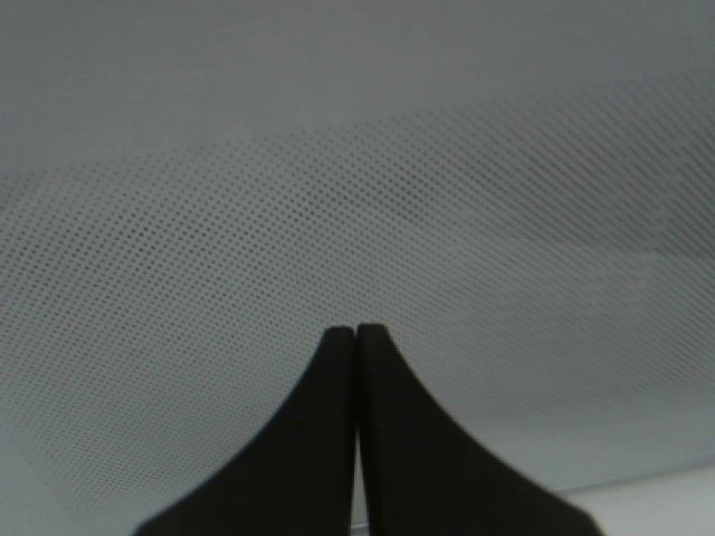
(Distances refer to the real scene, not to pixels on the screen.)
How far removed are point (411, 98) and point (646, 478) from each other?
0.218m

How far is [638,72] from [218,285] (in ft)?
0.697

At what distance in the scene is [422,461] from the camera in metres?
0.070

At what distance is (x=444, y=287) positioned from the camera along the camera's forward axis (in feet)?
0.960

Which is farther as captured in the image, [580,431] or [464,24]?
[580,431]

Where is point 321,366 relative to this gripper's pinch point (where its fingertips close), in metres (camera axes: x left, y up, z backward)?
(0.006, 0.010, 0.023)

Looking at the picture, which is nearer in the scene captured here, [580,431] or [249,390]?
[249,390]

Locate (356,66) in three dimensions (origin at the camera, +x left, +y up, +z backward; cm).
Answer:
(-0.1, 7.3, -22.9)

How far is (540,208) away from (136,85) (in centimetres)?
19.5

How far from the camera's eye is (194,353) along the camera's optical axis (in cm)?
24.9

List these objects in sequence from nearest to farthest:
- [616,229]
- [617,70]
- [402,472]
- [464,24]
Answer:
[402,472], [464,24], [617,70], [616,229]

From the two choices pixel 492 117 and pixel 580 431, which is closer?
pixel 492 117

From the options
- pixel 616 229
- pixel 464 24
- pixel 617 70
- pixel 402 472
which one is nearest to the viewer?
pixel 402 472

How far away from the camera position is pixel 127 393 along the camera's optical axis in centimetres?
24.7

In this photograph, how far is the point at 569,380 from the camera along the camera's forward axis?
1.038ft

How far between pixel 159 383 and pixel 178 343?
0.022m

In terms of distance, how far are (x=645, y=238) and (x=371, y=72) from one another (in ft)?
0.565

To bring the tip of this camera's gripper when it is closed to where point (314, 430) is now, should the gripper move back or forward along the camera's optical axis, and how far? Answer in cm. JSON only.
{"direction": "back", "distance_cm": 4.2}

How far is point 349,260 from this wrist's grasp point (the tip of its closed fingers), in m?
0.147

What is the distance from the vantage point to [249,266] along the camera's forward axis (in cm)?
24.4

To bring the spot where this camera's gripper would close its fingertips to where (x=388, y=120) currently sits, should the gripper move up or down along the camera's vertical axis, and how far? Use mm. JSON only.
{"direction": "up", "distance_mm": 86}

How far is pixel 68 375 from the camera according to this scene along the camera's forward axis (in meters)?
0.233

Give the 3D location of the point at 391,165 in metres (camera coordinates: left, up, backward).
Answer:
(-0.017, 0.036, -0.255)

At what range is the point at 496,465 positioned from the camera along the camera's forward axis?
0.069m

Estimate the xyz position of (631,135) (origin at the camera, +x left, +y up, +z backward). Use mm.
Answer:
(-132, 52, -267)

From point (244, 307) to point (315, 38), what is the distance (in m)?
0.119

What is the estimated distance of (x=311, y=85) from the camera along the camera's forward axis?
0.228 m
